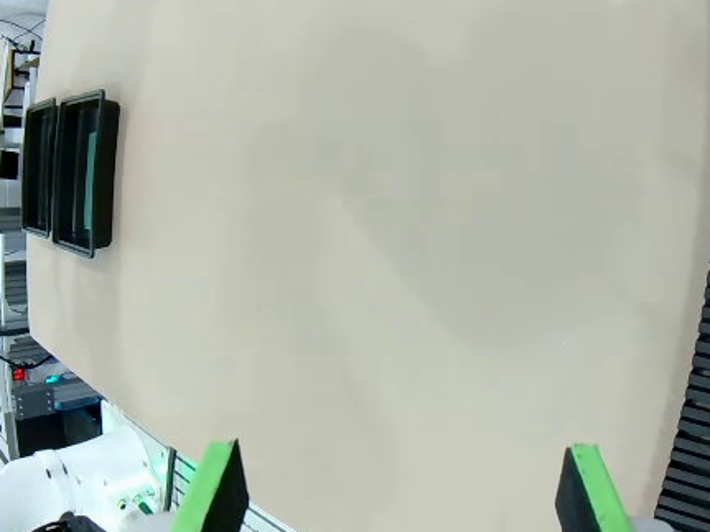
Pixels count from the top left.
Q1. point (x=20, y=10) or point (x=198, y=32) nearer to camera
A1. Point (x=198, y=32).

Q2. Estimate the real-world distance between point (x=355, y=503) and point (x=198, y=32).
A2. 43.9 cm.

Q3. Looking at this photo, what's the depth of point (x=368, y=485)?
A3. 40.4 cm.

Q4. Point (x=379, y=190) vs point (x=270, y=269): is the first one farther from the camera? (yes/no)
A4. No.

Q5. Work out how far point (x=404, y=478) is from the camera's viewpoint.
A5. 38.2 cm.

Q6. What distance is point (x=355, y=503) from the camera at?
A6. 41.5 cm.

